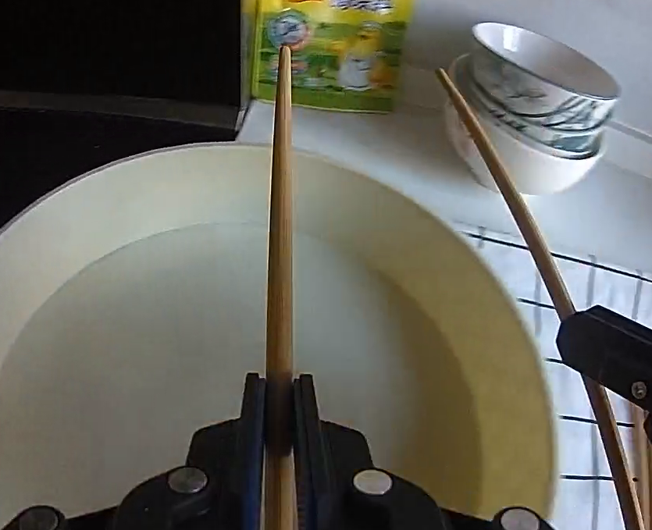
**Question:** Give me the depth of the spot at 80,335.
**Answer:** 0.230 m.

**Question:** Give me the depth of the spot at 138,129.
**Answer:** 0.362 m.

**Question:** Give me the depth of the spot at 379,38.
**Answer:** 0.359 m.

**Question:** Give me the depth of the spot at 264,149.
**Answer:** 0.247 m.

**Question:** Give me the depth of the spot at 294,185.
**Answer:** 0.263 m.

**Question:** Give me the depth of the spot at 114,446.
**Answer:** 0.202 m.

